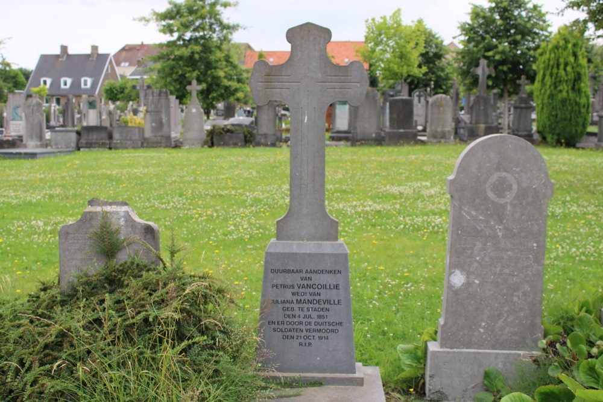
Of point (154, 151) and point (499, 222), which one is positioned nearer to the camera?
point (499, 222)

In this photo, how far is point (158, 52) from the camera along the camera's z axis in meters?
42.5

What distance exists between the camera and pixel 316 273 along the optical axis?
449 centimetres

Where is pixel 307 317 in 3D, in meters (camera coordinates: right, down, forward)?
(0.05, 0.86, 4.55)

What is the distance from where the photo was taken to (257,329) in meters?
4.56

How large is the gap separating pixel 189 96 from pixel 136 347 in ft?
137

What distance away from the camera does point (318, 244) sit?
178 inches

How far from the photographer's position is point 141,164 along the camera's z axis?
18.2m

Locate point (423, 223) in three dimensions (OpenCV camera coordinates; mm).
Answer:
(1920, 360, 9688)

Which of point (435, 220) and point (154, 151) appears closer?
point (435, 220)

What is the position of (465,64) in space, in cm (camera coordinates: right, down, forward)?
(1182, -985, 4431)

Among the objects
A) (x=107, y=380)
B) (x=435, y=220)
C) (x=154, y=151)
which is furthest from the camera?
(x=154, y=151)

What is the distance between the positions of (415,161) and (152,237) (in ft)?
48.9

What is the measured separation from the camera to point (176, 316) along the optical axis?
3705 millimetres

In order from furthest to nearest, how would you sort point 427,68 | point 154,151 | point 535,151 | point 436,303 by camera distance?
point 427,68, point 154,151, point 436,303, point 535,151

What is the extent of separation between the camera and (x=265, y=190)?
42.7 feet

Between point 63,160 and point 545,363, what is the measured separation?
60.6 feet

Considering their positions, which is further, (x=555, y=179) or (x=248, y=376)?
(x=555, y=179)

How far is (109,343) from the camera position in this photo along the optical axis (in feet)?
12.3

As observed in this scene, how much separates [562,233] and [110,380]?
731 cm

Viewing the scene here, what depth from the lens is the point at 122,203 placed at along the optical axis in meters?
4.76

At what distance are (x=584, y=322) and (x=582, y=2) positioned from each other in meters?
11.2

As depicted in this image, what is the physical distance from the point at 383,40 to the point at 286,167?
119 feet
